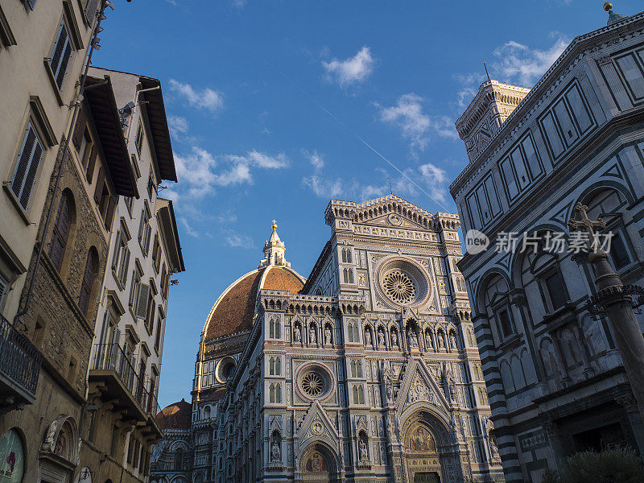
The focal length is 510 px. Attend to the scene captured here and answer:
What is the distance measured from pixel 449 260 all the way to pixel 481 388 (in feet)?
42.3

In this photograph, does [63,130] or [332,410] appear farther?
[332,410]

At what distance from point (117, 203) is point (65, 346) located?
706 cm

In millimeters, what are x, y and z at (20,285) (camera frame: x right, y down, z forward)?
(-6571, 956, 11047)

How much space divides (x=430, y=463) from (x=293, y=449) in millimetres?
11459

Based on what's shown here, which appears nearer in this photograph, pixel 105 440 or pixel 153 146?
pixel 105 440

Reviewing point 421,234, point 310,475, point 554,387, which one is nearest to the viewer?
point 554,387

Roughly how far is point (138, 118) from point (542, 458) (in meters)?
20.5

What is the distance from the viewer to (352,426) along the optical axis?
4062cm

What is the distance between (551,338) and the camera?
16109 mm

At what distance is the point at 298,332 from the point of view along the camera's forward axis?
146ft

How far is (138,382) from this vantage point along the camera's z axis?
21.4 m

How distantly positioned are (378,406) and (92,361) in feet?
99.0

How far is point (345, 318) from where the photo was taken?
149ft

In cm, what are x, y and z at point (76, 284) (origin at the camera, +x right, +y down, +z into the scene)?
(-737, 129, 1519)

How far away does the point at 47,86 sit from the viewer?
12359mm

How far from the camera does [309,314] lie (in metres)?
45.2

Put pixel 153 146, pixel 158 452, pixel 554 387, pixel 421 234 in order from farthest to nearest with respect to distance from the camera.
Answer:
pixel 158 452
pixel 421 234
pixel 153 146
pixel 554 387

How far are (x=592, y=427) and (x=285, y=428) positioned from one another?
95.1 ft

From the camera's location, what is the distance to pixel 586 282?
15.0m

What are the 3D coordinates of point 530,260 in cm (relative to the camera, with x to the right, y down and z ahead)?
(724, 66, 1764)

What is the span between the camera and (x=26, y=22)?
435 inches

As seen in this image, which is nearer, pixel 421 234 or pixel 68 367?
pixel 68 367
